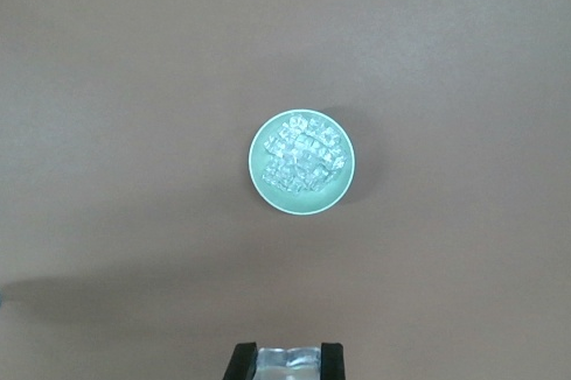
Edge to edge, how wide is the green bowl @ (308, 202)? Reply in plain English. The true width of the green bowl @ (308, 202) is 13.6 centimeters.
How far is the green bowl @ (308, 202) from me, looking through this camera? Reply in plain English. The green bowl @ (308, 202) has a depth from the camera of 60.5 centimeters.
